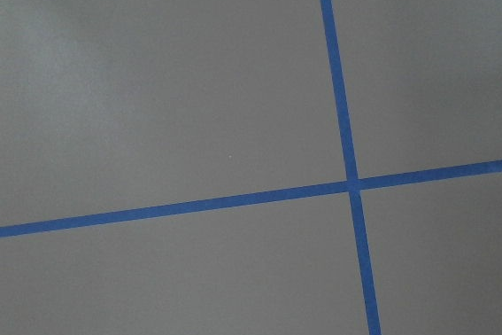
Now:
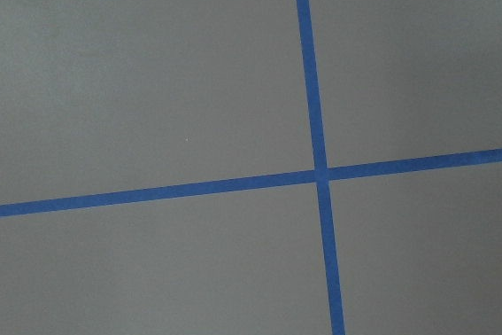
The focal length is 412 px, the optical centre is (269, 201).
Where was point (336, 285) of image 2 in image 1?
[370, 285]
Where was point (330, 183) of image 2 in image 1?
[361, 192]
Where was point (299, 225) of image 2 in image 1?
[334, 231]
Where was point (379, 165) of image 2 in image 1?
[405, 175]
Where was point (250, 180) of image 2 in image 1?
[288, 191]
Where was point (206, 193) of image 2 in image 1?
[248, 204]
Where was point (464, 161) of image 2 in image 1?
[480, 170]
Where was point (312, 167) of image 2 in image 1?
[345, 179]
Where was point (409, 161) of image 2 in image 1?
[432, 171]
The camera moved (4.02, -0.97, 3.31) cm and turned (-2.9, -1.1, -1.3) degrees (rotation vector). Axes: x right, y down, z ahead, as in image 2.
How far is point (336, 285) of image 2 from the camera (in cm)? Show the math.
Same point in image 1: (370, 285)
Lens distortion: small
With the camera's turn undone = (370, 285) rotated by (2.9, 1.1, 1.3) degrees = (376, 266)
Shift in x = 376 - 336 = 40 px
Pixels from centre = 376 - 269 = 107 px
Depth = (focal length * move right - pixels from centre * move ahead) / shift = (412 * 4.02 - 107 * 3.31) / 40 = (1656.24 - 354.17) / 40 = 1302.07 / 40 = 32.6 cm
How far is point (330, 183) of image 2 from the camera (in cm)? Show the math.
Same point in image 1: (361, 192)
Lens distortion: small
With the camera's turn undone = (361, 192) rotated by (2.9, 1.1, 1.3) degrees = (370, 173)
Shift in x = 370 - 330 = 40 px
Pixels from centre = 370 - 269 = 101 px
Depth = (focal length * move right - pixels from centre * move ahead) / shift = (412 * 4.02 - 101 * 3.31) / 40 = (1656.24 - 334.31) / 40 = 1321.93 / 40 = 33.0 cm
